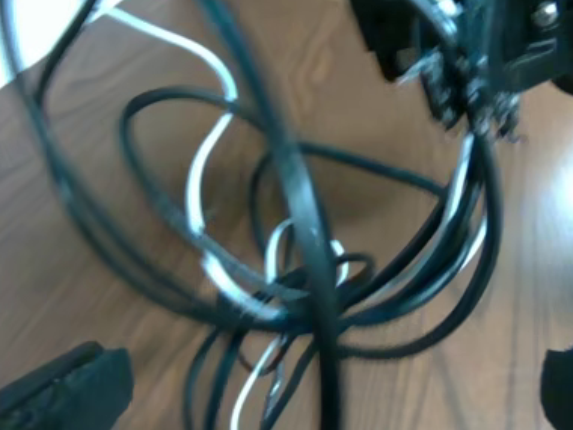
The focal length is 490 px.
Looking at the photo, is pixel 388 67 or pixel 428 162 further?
pixel 428 162

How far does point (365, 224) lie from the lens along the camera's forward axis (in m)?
0.478

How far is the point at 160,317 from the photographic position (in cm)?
40.0

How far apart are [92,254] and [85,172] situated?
0.109m

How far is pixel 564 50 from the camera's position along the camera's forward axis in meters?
0.151

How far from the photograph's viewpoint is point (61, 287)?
16.42 inches

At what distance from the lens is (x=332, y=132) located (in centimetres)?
57.7

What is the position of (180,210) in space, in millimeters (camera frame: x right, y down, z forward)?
(-99, -5, 477)

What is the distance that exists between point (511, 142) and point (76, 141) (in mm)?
505

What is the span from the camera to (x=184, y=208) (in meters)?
0.478

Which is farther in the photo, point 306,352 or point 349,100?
point 349,100

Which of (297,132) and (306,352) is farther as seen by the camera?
(297,132)

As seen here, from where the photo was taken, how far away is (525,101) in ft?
2.139

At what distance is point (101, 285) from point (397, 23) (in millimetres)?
329

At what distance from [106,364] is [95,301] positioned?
341mm

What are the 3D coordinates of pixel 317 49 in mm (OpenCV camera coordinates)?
(47, -246, 718)

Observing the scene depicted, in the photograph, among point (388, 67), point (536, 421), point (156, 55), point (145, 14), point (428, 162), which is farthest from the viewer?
point (145, 14)

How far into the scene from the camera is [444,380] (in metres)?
0.368

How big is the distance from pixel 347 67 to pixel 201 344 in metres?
0.456

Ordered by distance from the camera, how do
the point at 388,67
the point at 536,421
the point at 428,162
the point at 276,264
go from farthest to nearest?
the point at 428,162 > the point at 276,264 > the point at 536,421 > the point at 388,67

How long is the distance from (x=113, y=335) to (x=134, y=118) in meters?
0.279

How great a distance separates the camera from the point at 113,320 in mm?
398

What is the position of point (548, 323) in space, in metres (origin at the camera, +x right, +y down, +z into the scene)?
(0.227, 0.095, 0.406)
